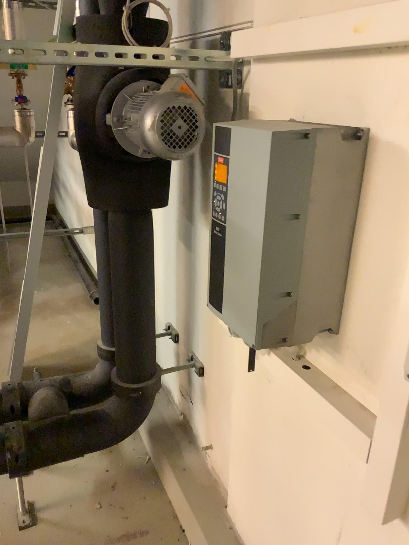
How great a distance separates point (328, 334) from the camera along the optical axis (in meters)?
0.97

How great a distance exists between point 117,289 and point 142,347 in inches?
9.8

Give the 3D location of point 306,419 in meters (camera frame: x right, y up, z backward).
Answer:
(0.25, -0.37, -1.09)

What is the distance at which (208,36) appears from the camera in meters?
1.41

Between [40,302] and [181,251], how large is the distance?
6.61 ft

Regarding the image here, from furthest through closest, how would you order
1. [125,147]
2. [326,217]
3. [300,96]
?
[125,147] → [300,96] → [326,217]

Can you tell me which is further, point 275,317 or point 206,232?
point 206,232

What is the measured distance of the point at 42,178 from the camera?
216 centimetres

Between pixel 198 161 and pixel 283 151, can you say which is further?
pixel 198 161

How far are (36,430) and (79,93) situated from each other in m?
1.17

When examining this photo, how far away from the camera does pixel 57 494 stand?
1.85m

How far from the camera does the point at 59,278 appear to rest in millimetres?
3979

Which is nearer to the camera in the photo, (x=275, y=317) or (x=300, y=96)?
(x=275, y=317)

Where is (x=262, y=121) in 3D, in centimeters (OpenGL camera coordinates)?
(12, 30, -94)

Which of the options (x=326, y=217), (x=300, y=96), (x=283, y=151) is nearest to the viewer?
(x=283, y=151)

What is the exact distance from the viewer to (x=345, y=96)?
85 cm

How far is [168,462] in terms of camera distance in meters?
1.92

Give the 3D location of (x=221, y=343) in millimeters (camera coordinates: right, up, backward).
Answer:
(61, -260, -1548)

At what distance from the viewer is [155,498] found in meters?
1.86

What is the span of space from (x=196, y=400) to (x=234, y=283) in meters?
1.14

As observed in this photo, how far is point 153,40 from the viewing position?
1236 mm

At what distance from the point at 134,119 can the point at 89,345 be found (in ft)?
7.02

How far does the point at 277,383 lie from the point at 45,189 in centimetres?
154
